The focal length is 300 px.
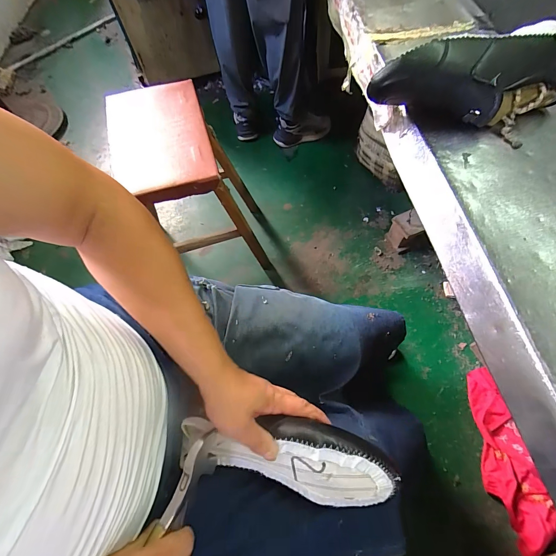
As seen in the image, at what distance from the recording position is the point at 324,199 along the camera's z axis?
4.125 feet

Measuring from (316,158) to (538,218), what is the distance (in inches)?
44.40

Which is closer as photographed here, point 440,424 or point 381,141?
point 440,424

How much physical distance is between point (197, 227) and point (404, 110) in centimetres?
92.6

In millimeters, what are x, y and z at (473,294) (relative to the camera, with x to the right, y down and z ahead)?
(214, 18, 318)

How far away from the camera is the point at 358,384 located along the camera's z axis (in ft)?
3.085

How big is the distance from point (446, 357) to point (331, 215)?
2.155 feet

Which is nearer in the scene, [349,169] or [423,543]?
[423,543]

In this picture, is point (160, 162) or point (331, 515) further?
point (160, 162)

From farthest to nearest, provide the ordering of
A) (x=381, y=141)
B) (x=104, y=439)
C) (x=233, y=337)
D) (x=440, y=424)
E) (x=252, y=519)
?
(x=381, y=141), (x=440, y=424), (x=233, y=337), (x=252, y=519), (x=104, y=439)

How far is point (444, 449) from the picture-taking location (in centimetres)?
82.9

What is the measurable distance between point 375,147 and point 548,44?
84.9cm

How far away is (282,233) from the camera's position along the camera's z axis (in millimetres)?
1175

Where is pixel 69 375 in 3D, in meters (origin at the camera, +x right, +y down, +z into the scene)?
(-0.167, 0.078, 0.251)

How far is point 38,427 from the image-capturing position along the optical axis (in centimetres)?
22.3

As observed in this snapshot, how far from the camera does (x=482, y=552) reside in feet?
2.340

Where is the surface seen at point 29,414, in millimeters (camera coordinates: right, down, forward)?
(-175, 95, 222)

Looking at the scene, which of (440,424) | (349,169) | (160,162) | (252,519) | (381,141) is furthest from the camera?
(349,169)

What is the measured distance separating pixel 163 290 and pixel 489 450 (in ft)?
3.180

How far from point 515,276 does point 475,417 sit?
76.1 cm

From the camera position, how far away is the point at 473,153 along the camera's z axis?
1.259ft

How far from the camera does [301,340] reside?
441 millimetres

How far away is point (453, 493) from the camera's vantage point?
0.782 m
